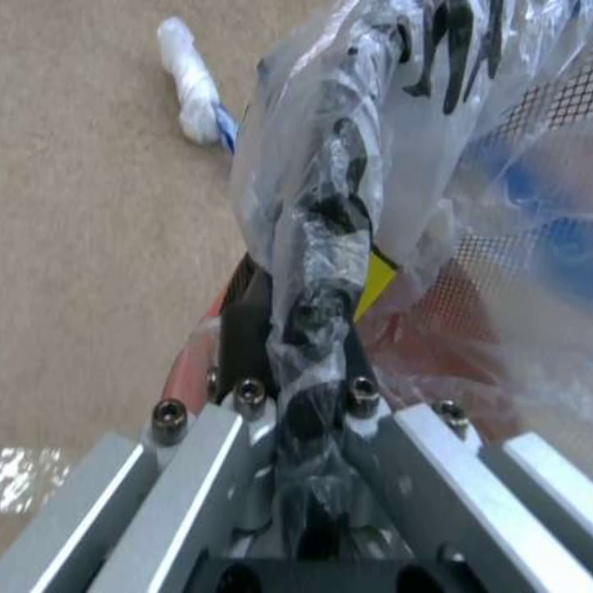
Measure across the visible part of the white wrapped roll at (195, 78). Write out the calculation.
Actual span: about 4.8 cm
Endpoints: (174, 85), (210, 74)
Apparent span = sqrt((210 - 174)^2 + (85 - 74)^2) = 38 px
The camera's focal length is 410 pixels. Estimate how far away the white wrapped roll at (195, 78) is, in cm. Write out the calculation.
Distance = focal length * actual span / apparent span = 410 * 4.8 / 38 = 51.8 cm
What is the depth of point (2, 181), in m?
0.458
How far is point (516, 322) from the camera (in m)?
0.183
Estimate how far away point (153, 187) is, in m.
0.517
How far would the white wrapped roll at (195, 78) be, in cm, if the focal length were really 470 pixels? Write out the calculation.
Distance = focal length * actual span / apparent span = 470 * 4.8 / 38 = 59.4 cm
